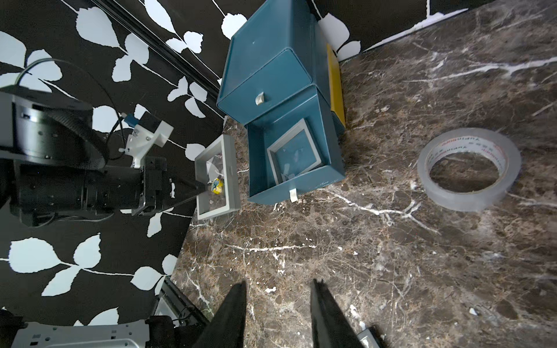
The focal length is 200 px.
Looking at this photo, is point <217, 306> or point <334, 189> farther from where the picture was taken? point <217, 306>
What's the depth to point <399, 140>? 36.4 centimetres
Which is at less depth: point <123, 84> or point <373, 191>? point <373, 191>
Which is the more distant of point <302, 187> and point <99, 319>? point <99, 319>
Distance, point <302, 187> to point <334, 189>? 9.2 centimetres
